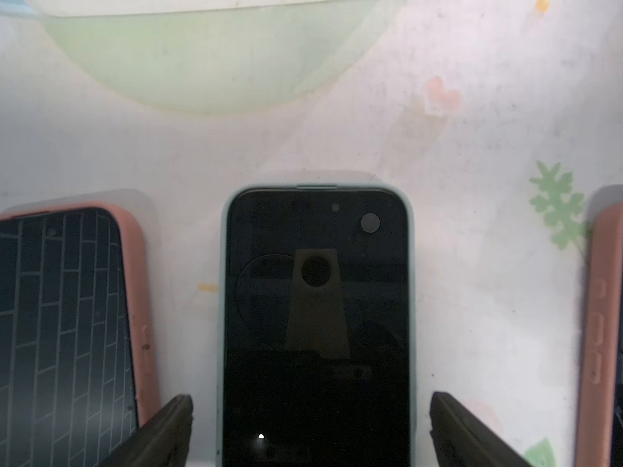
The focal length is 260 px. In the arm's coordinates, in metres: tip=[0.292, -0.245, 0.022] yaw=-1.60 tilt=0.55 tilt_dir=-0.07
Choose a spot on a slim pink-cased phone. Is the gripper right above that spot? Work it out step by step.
Slim pink-cased phone: at (131, 234)
Where the gripper would land: (311, 396)
Gap right in the picture ~ -0.070 m
Gap up in the picture ~ 0.057 m
Picture right, in the arm's axes = (cos(yaw), sin(yaw)) = (cos(-1.60), sin(-1.60)) = (-0.029, -1.000)
Picture up, in the arm's axes = (-sin(yaw), cos(yaw)) = (1.000, -0.029)
Move = gap right * picture right + gap up * picture up = -0.070 * (-0.029, -1.000) + 0.057 * (1.000, -0.029) = (0.059, 0.068) m
Target = tip + move = (0.292, -0.245) + (0.059, 0.068) = (0.351, -0.177) m
Distance to move = sqrt(0.059**2 + 0.068**2) = 0.090 m
Lined up (within 0.02 m)? 0.090 >= 0.02, so no
